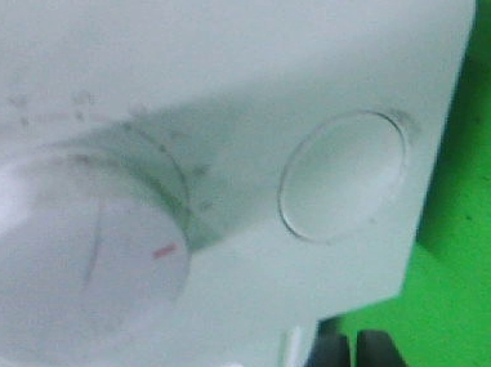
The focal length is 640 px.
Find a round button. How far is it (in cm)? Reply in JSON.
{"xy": [66, 249], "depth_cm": 10.2}
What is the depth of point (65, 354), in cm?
11.5
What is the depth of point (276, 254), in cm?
14.7
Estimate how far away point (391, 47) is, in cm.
12.8
